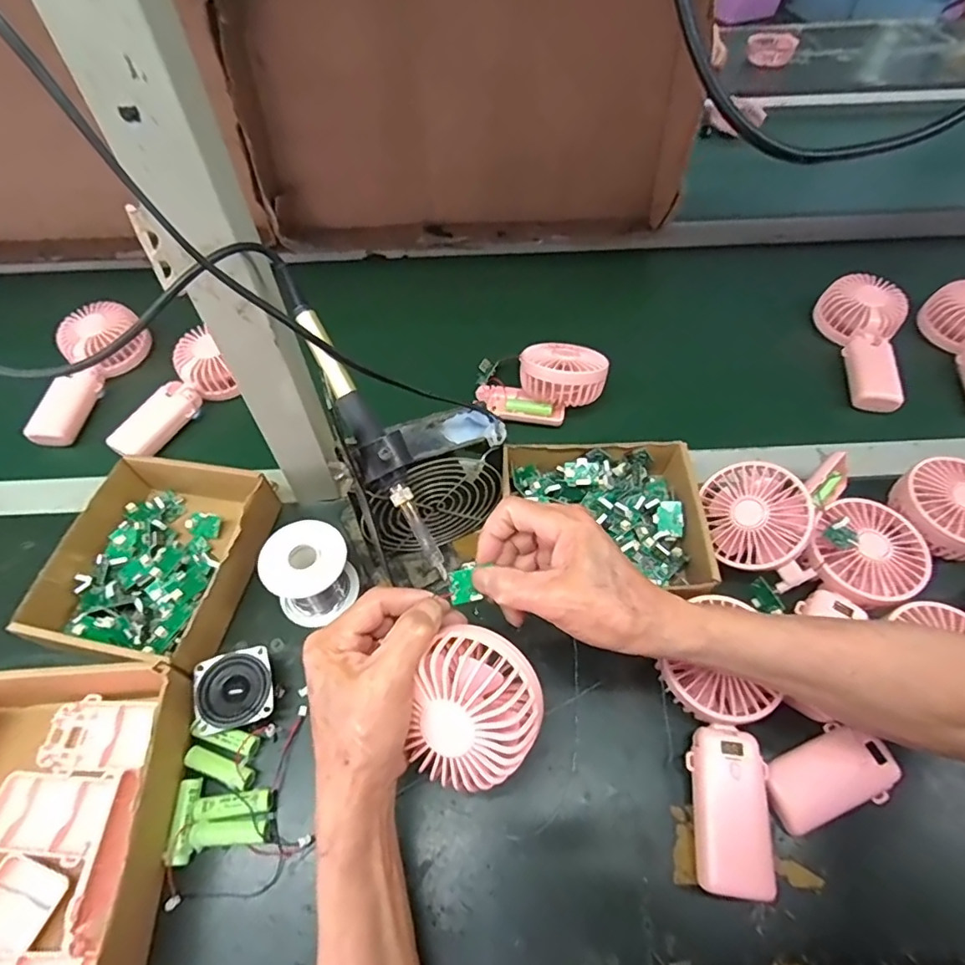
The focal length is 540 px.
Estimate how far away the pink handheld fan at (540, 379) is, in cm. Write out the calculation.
Edge pixels: (503, 419), (593, 349)
Real span across the line of sight ≈ 12.0 cm
Span in pixels = sqrt((593 - 503)^2 + (419 - 349)^2) = 114 px
Depth = focal length * real span / span in pixels = 540 * 12.0 / 114 = 56.8 cm
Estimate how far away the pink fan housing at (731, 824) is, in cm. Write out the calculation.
Edge pixels: (722, 725), (738, 899)
Real span across the line of sight ≈ 11.7 cm
Span in pixels = sqrt((738 - 722)^2 + (899 - 725)^2) = 175 px
Depth = focal length * real span / span in pixels = 540 * 11.7 / 175 = 36.1 cm
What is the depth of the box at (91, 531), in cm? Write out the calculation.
Edge pixels: (190, 461), (102, 657)
Real span across the line of sight ≈ 18.1 cm
Span in pixels = sqrt((190 - 102)^2 + (657 - 461)^2) = 215 px
Depth = focal length * real span / span in pixels = 540 * 18.1 / 215 = 45.5 cm
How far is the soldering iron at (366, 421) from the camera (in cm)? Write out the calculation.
Edge pixels: (276, 277), (447, 574)
Real span across the line of sight ≈ 20.6 cm
Span in pixels = sqrt((447 - 276)^2 + (574 - 277)^2) = 343 px
Depth = focal length * real span / span in pixels = 540 * 20.6 / 343 = 32.4 cm
